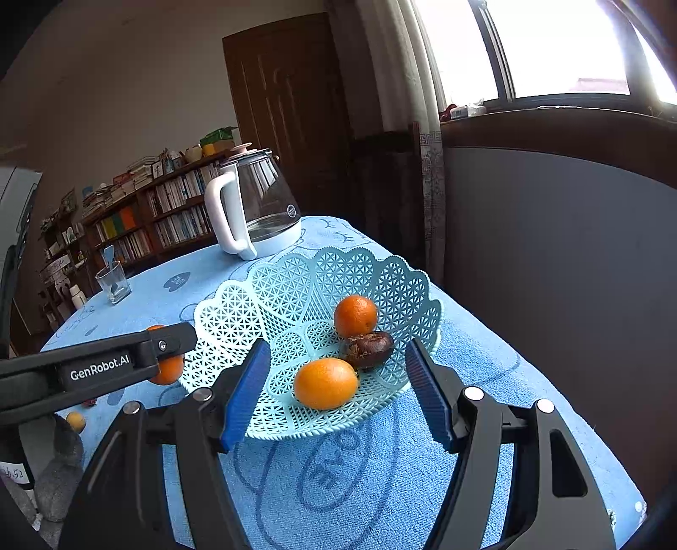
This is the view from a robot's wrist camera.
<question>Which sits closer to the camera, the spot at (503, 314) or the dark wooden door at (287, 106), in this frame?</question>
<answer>The spot at (503, 314)</answer>
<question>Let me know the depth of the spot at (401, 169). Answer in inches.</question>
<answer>42.3 in</answer>
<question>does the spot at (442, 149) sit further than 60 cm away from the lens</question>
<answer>Yes</answer>
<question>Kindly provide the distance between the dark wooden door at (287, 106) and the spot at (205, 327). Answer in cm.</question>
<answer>184.9 cm</answer>
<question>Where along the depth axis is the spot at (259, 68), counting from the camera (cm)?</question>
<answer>138.4 cm</answer>
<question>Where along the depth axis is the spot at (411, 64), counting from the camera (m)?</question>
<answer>0.732 m</answer>
